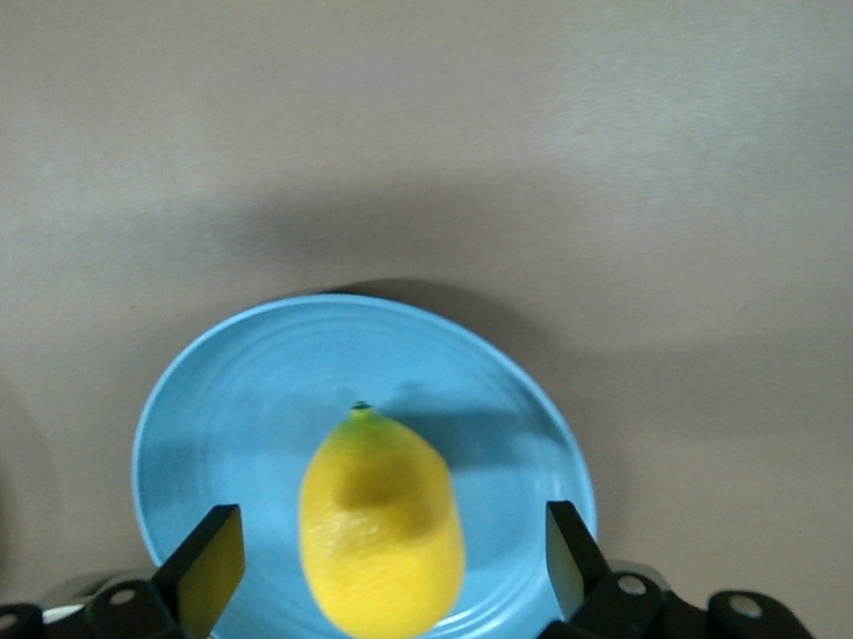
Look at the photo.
The blue plate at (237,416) closer than 0.054 m to the fingertips?
no
what's the forward distance to the lemon from the fingertips along the gripper's pointing direction
Give it in m.
0.007 m
Does the robot need to move its hand up or down, as its camera sees things, to point at the lemon?
down
